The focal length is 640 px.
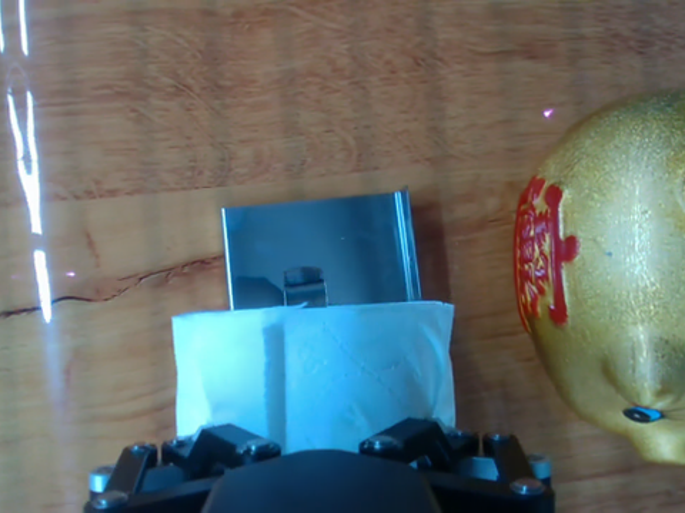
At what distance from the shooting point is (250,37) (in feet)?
1.165

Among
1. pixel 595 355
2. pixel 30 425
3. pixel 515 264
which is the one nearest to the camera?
pixel 595 355

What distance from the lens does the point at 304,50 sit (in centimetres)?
35.5

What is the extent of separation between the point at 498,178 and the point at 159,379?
0.211 meters

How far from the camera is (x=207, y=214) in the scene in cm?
34.7

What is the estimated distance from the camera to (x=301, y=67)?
1.163ft

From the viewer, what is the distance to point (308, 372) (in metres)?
0.220

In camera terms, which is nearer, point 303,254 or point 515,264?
point 515,264

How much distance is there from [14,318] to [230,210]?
5.00 inches

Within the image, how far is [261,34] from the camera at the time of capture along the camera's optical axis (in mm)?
355

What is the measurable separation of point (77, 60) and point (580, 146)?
26.4 cm

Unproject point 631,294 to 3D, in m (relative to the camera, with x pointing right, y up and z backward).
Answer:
(0.106, -0.014, -0.239)

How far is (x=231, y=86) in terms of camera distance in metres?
0.353

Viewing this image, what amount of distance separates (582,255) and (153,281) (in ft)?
0.705

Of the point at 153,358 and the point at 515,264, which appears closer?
the point at 515,264

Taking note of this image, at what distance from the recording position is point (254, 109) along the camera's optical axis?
0.352 metres

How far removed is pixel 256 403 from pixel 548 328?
130 millimetres

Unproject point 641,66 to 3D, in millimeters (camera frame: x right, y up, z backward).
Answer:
(164, 105, -358)

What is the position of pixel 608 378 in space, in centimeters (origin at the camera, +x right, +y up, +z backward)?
(10.2, -4.7, -25.2)

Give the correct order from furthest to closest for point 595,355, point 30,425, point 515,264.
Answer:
point 30,425 > point 515,264 > point 595,355

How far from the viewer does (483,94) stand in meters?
0.355

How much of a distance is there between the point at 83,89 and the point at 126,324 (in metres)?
0.131

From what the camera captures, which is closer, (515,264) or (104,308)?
(515,264)
